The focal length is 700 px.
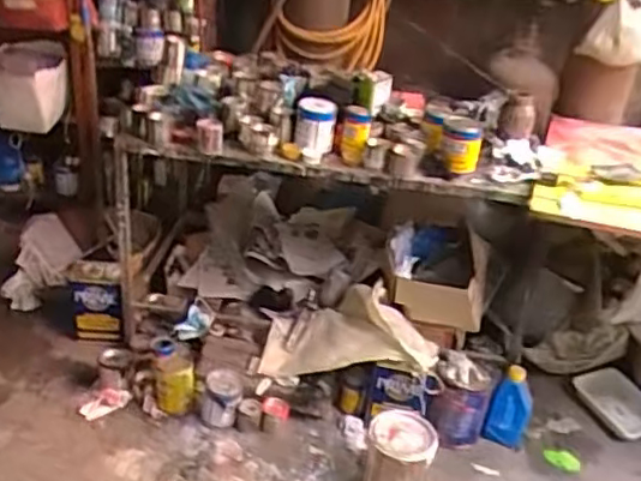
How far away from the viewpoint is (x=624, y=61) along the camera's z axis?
2.019 metres

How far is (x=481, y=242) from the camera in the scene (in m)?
2.241

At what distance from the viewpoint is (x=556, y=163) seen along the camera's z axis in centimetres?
190.6

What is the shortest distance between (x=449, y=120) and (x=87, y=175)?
1.446 m

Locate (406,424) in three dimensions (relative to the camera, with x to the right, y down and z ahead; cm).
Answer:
(21.8, 46.7, 178.8)

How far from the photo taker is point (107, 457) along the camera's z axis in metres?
1.875

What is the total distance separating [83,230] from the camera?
8.641 feet

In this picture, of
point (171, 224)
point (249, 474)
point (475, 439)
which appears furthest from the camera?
point (171, 224)

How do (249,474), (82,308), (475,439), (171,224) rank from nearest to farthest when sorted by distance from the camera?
(249,474)
(475,439)
(82,308)
(171,224)

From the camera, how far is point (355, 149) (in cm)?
184.1

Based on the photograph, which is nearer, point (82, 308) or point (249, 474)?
point (249, 474)

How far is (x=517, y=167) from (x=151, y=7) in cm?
134.9

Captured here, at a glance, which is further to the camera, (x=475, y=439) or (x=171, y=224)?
(x=171, y=224)

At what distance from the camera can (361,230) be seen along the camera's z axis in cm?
238.5

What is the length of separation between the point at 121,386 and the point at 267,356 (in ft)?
1.413

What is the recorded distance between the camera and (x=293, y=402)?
2.047 meters

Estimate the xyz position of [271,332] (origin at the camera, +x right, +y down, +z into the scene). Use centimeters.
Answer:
(-14.9, 28.2, 213.3)

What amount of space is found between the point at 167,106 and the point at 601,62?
1.264 m

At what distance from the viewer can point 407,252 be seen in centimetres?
202.7

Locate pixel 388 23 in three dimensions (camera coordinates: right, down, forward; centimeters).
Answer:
(24.1, -77.5, 248.1)

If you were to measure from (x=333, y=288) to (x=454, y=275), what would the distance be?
0.438 m

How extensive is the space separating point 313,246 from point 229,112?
0.625 meters

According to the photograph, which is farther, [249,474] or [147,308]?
[147,308]
